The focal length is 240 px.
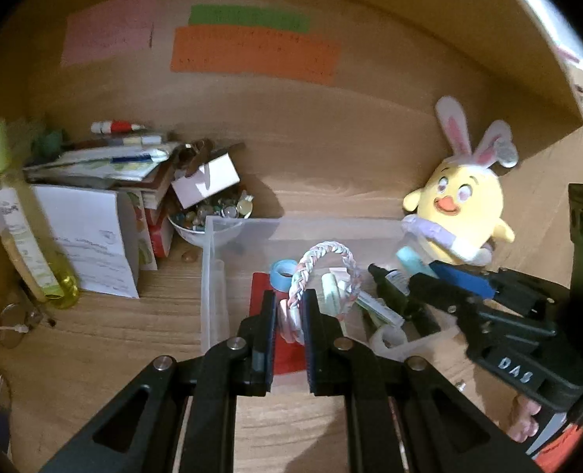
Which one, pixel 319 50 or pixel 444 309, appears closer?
pixel 444 309

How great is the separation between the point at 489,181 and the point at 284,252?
1.072 feet

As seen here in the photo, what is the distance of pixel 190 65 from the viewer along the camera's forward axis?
214mm

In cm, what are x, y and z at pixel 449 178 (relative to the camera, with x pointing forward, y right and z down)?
(30.6, 24.3, -8.9)

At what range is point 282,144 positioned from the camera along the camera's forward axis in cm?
31.1

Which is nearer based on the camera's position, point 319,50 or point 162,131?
point 319,50

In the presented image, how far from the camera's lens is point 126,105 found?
219 mm

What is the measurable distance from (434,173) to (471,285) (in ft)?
0.956

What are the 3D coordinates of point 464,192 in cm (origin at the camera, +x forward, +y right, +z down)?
(28.3, 25.4, -6.5)

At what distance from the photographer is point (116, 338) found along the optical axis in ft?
0.583

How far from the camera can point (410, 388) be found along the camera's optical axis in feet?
0.181

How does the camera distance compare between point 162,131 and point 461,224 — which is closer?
point 162,131

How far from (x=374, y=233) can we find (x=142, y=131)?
318 mm

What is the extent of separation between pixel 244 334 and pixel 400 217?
1.409 ft

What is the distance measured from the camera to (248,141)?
298 mm

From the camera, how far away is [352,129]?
314 mm

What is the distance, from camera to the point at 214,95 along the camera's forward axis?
248 mm
